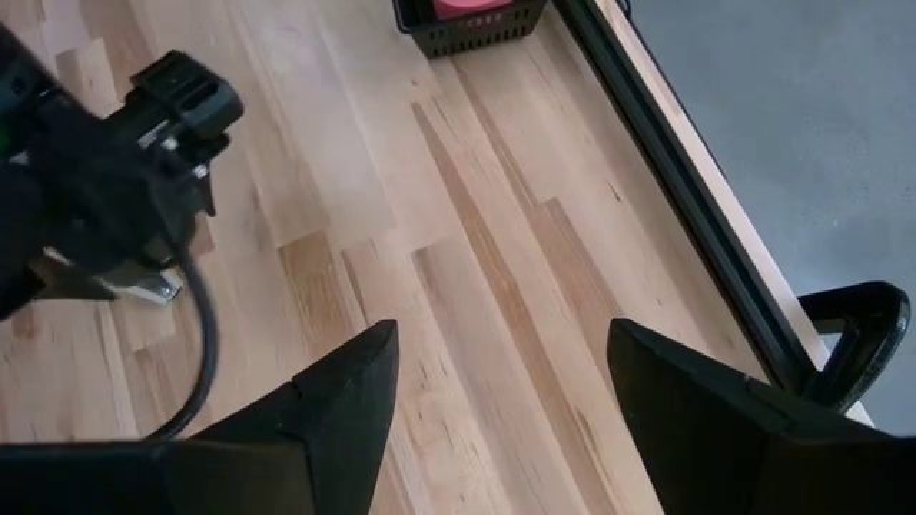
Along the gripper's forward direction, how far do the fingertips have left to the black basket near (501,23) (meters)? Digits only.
0.281
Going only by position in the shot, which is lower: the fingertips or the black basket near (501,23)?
the fingertips
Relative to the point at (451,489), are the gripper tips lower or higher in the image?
higher
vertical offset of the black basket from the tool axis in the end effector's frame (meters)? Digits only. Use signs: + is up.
+0.098
